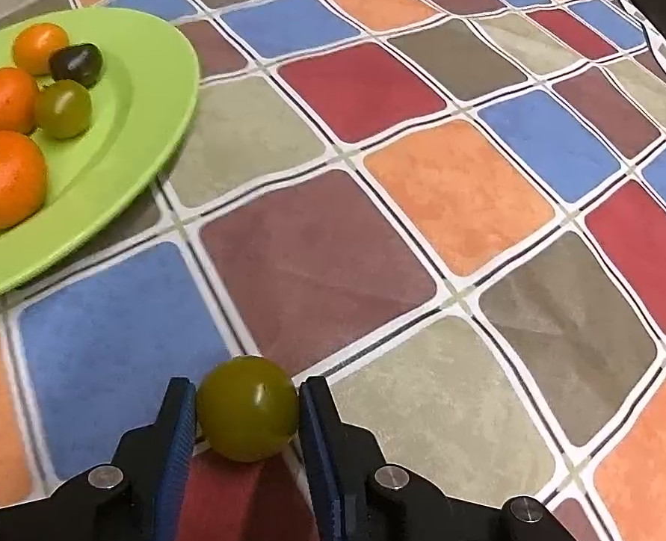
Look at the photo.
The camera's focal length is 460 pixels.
Q: what is distance between pixel [591, 217] and pixel [518, 415]
Report lengths in cm. Just the number.
A: 10.6
Q: what is distance between pixel [211, 248] and pixel [122, 275]
Report lengths in cm. Just the number.
A: 3.4
Q: what is distance between pixel [75, 167] and pixel [575, 311]
Report lengths in cm. Just the number.
A: 21.4
Q: I want to know how far pixel [518, 415] is from the camera. Report lengths in cm. Just the number.
A: 14.1
Q: For this image, determine the depth of pixel [213, 423]. Report lengths in cm. Just the number.
A: 11.3
Q: depth check: pixel [591, 217] beyond pixel [122, 275]?
A: Yes.
Q: Please tell me the depth of pixel [75, 167] as seen from the camera. Report lengths in cm. Just the number.
A: 17.1
